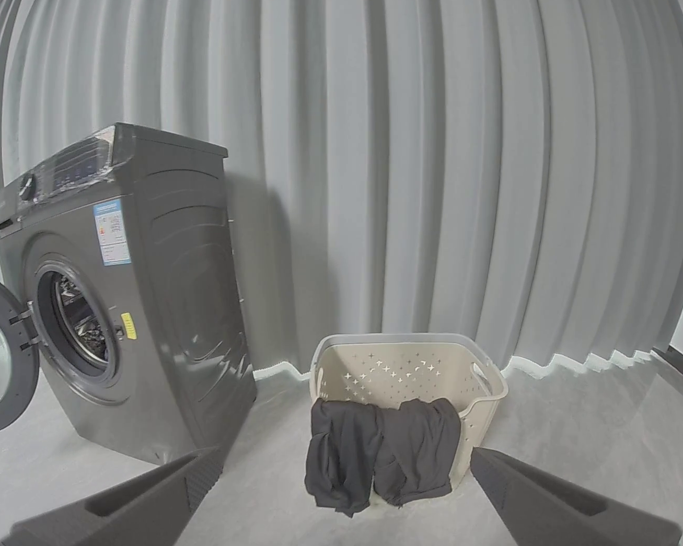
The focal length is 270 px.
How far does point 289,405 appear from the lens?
89.3 cm

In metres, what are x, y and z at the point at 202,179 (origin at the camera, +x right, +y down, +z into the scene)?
(-0.340, -0.238, 0.622)

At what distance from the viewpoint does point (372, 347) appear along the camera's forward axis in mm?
669

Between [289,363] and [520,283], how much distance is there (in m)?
0.980

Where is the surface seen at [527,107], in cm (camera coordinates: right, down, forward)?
(62.6, -58.7, 75.8)

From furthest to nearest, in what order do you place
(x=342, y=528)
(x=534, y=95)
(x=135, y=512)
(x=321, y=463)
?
(x=534, y=95) → (x=342, y=528) → (x=321, y=463) → (x=135, y=512)

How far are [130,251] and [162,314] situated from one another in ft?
0.459

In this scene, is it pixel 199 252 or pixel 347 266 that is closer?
pixel 199 252

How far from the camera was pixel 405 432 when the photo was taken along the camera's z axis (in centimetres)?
39.4

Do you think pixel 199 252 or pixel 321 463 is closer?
pixel 321 463

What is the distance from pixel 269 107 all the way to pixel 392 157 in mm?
449

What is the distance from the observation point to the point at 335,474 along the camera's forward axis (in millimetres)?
385

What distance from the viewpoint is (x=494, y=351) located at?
1.000 metres

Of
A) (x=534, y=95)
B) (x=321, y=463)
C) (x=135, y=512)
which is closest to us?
(x=135, y=512)

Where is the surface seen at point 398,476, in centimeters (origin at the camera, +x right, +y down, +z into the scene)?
(10.5, 36.0, 39.6)

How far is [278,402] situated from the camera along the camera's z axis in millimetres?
911

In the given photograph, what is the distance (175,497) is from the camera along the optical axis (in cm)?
5.7

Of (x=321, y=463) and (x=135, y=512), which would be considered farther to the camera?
(x=321, y=463)

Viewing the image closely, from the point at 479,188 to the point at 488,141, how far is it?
0.523ft

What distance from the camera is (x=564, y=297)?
0.915 meters

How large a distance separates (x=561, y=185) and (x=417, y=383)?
2.985 feet

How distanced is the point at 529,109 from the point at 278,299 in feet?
3.762

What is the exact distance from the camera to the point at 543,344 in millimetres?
991
